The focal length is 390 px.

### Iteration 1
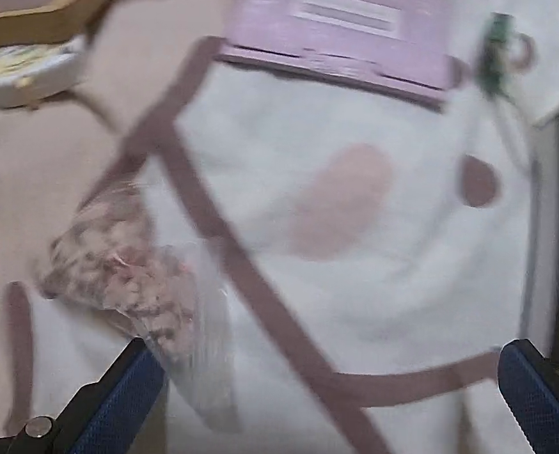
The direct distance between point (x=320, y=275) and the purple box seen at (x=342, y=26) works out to 10.4 cm.

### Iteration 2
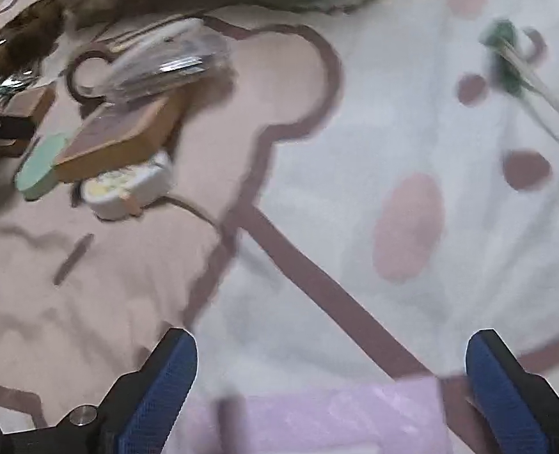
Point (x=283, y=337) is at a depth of 14.8 cm.

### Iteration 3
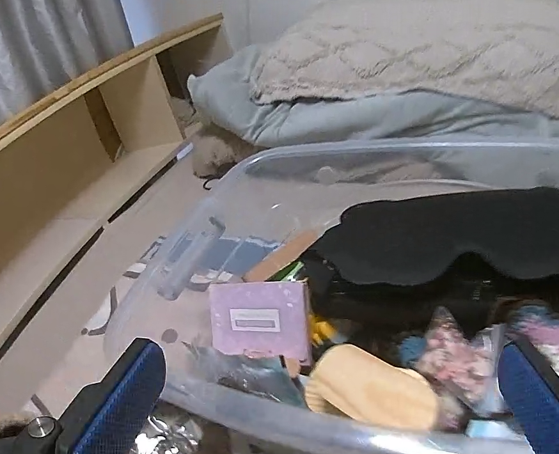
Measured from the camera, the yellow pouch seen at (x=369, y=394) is 20.8 cm away.
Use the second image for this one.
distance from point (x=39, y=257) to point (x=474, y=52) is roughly 27.3 cm
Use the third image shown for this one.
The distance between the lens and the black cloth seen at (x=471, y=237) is 26.1 cm.
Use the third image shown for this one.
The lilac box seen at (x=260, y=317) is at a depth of 31.0 cm.
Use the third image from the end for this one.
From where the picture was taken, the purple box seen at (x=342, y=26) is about 15.1 cm away.
